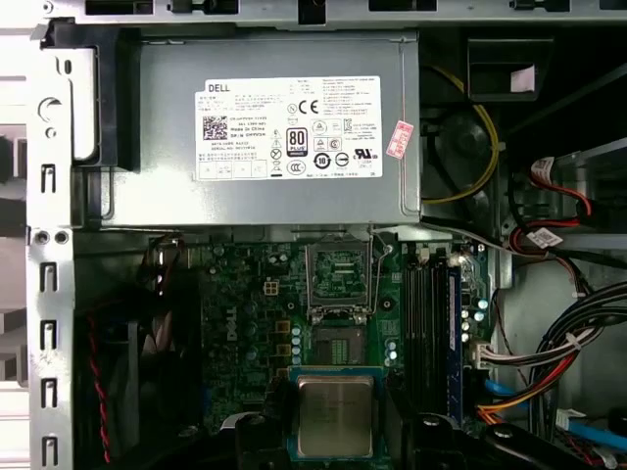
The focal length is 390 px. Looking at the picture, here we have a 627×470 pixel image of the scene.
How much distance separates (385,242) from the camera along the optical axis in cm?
30.5

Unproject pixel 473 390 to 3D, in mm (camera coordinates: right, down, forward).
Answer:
(118, 110, 282)

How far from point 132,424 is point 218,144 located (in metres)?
0.123

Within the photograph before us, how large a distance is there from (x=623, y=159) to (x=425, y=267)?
0.452 ft

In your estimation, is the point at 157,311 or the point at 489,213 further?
the point at 489,213

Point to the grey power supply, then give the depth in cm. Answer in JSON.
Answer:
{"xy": [275, 128], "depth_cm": 16.2}

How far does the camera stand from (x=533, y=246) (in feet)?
0.916

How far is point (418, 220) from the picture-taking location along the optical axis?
0.162m

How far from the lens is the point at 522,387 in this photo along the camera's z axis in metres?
0.310

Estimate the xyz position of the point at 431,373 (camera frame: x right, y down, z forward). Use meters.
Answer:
(0.092, 0.103, 0.299)

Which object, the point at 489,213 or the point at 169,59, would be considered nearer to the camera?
the point at 169,59

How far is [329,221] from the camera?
162mm

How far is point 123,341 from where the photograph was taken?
6.44 inches

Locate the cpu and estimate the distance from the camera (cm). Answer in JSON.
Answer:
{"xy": [335, 416], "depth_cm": 14.9}

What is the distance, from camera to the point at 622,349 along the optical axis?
12.69 inches

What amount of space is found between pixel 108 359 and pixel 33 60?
0.401ft

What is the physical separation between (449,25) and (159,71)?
4.75 inches

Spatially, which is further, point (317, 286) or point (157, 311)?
point (317, 286)

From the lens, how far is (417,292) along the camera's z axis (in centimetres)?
29.9

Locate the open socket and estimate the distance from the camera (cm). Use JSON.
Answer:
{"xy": [338, 345], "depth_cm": 30.2}
